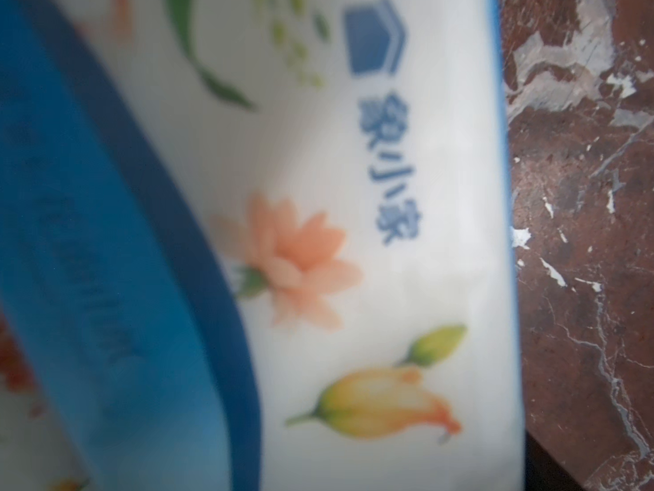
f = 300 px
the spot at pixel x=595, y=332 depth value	134 millimeters.
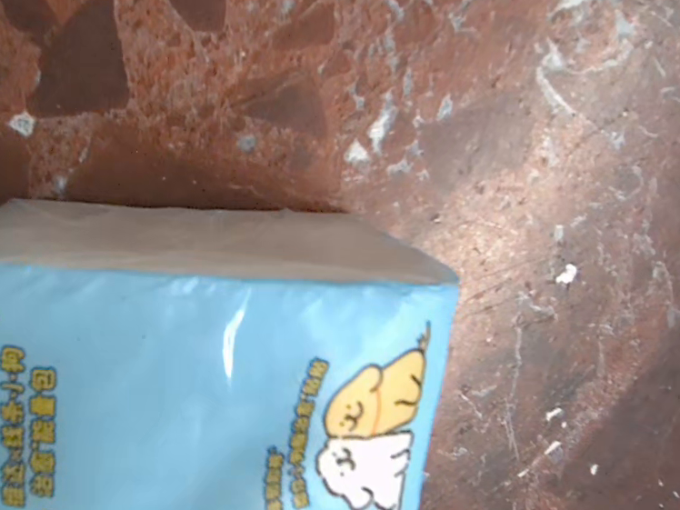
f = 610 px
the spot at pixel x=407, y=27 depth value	170 millimeters.
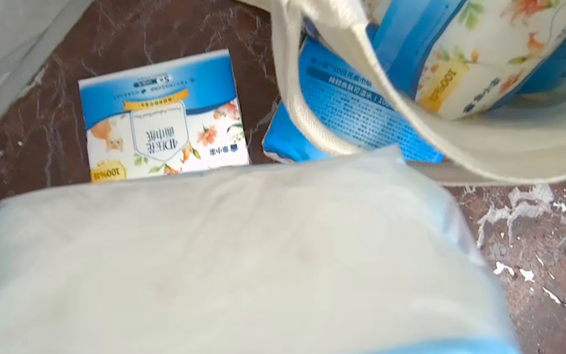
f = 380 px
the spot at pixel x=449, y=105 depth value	255 millimeters.
